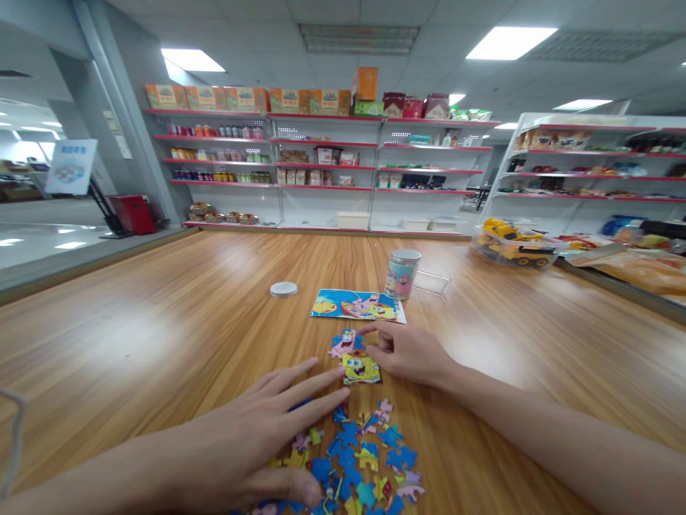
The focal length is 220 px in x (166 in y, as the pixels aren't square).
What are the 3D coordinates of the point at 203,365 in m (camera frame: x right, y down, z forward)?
(-0.179, 0.182, 0.291)

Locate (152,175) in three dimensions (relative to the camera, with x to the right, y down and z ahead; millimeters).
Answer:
(-2131, -1224, 2493)

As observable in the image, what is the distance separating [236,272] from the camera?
543 millimetres

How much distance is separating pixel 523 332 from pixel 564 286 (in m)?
0.275

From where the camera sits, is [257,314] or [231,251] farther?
[231,251]

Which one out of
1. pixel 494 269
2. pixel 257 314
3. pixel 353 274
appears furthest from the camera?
pixel 494 269

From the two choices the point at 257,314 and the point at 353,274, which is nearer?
the point at 257,314

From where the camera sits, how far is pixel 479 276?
22.49 inches

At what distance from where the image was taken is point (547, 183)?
2.612 meters

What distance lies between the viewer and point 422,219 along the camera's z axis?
2.908 meters

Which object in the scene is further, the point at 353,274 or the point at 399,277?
the point at 353,274

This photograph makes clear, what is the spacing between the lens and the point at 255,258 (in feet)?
2.061

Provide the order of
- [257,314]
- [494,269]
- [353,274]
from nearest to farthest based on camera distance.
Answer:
1. [257,314]
2. [353,274]
3. [494,269]

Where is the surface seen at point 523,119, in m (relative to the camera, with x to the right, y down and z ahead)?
(1.765, -1.786, 2.121)

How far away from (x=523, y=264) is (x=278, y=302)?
2.205 feet

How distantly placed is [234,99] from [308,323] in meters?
2.887

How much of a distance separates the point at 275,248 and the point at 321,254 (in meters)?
0.158

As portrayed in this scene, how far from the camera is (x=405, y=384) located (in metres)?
0.269

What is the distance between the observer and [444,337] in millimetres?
347

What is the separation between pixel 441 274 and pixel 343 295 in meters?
0.282

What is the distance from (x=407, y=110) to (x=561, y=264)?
7.828 feet

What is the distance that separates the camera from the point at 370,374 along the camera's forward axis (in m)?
0.280

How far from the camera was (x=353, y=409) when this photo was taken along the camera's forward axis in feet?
0.782
